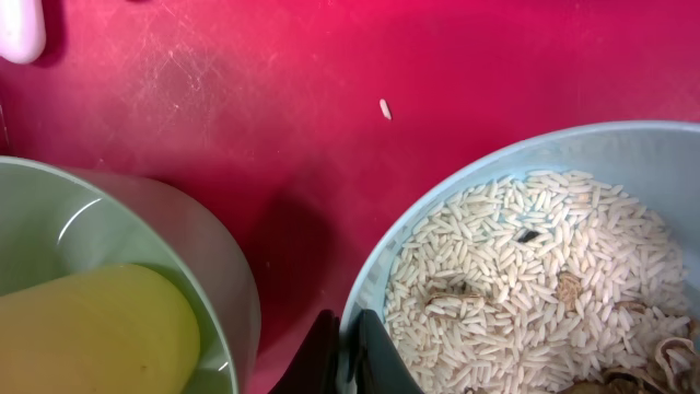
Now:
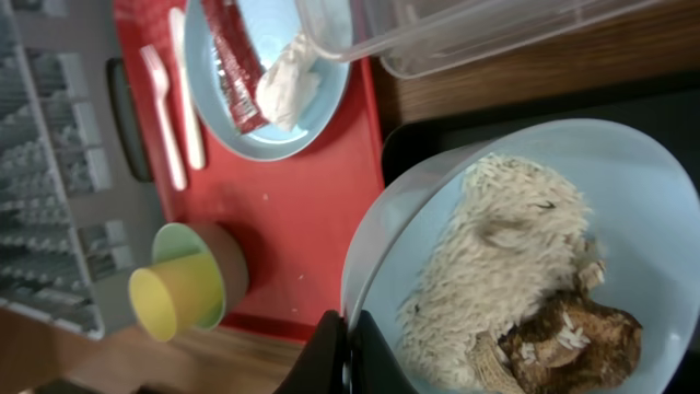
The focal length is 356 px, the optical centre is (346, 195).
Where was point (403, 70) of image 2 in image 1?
out of view
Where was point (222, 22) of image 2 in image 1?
out of view
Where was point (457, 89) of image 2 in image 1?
out of view
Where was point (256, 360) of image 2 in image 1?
out of view
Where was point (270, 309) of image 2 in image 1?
out of view
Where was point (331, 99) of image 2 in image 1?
out of view
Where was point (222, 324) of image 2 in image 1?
out of view
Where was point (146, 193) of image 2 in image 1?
out of view
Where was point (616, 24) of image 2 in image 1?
out of view
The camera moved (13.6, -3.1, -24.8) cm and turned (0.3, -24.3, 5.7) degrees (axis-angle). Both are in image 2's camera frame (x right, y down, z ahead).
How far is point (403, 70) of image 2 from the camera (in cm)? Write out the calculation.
Match in image 1: out of view, so can't triangulate
Depth ≈ 24.9 cm
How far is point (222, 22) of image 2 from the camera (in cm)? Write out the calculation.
Match in image 1: out of view, so can't triangulate
Depth ≈ 30.6 cm
